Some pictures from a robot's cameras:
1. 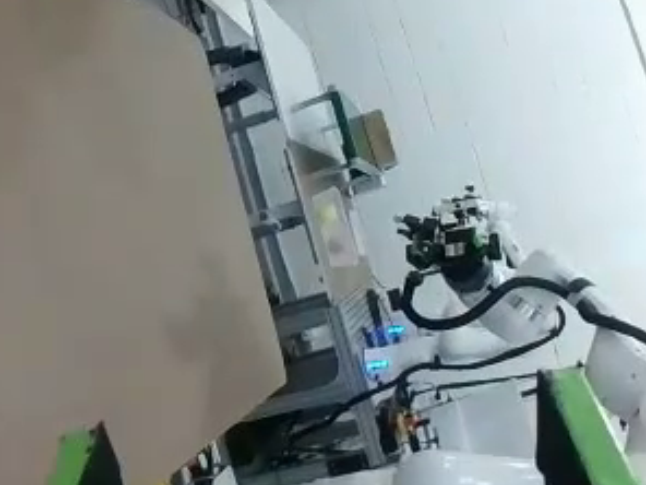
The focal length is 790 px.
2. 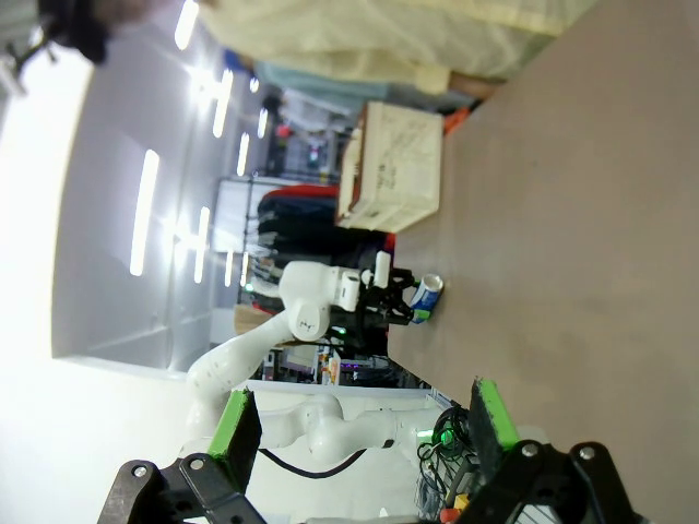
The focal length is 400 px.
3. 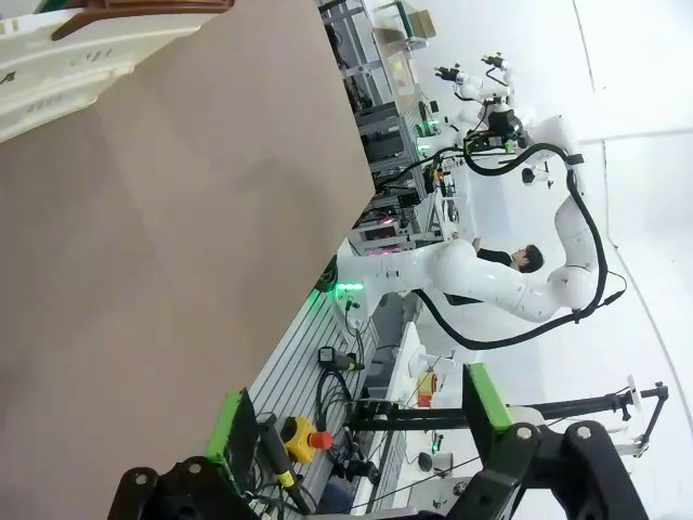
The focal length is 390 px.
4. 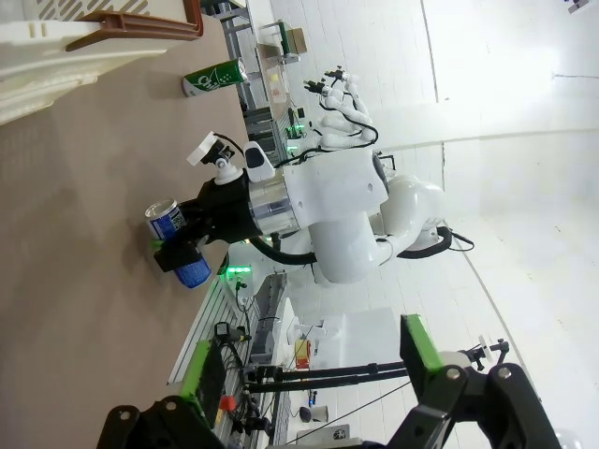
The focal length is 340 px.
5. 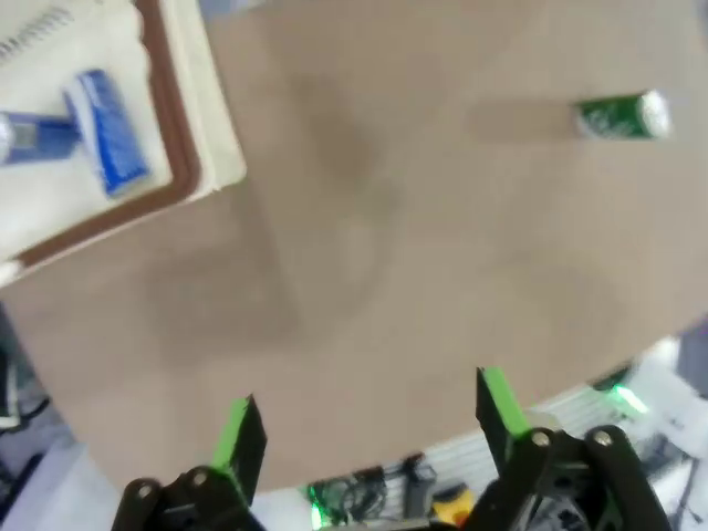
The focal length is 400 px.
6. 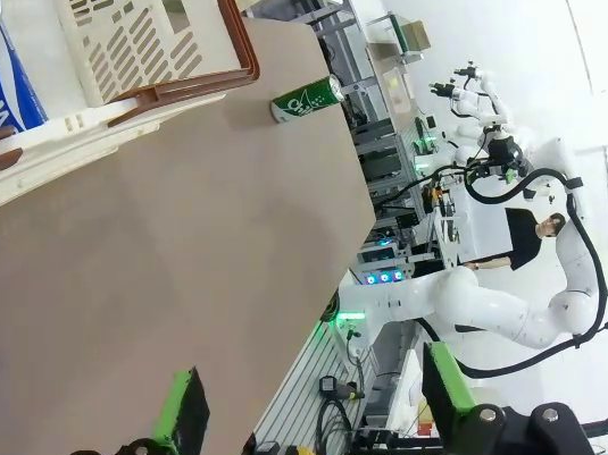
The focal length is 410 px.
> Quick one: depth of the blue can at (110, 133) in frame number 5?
Approximately 1.0 feet
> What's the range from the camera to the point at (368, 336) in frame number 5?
Approximately 1.5 feet
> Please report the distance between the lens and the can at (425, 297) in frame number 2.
Approximately 2.9 feet
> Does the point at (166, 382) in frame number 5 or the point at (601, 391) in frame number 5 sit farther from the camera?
The point at (601, 391) in frame number 5
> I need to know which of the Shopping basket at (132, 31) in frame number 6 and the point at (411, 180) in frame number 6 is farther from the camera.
The point at (411, 180) in frame number 6
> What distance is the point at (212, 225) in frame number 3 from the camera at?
Approximately 1.7 feet
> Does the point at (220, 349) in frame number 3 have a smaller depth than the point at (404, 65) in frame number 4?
Yep
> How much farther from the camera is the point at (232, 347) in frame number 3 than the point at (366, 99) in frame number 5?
0.4 feet
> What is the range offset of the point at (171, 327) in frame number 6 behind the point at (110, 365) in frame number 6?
Approximately 0.3 feet
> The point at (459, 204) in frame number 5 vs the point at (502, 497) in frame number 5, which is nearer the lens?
The point at (502, 497) in frame number 5
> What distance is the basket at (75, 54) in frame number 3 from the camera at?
Approximately 0.6 feet
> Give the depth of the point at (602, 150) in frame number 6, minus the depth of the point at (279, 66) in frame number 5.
9.6 feet
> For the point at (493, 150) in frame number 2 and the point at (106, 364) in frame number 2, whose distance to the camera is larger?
The point at (106, 364) in frame number 2
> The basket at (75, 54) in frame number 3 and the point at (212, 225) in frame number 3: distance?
Approximately 1.1 feet
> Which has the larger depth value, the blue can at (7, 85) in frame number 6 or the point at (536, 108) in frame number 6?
The point at (536, 108) in frame number 6
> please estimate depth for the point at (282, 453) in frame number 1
Approximately 8.5 feet
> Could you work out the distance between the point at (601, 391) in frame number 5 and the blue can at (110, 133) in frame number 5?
Approximately 3.0 feet
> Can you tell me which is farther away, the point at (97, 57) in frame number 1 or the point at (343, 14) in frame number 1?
The point at (343, 14) in frame number 1
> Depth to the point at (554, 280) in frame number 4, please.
Approximately 9.4 feet
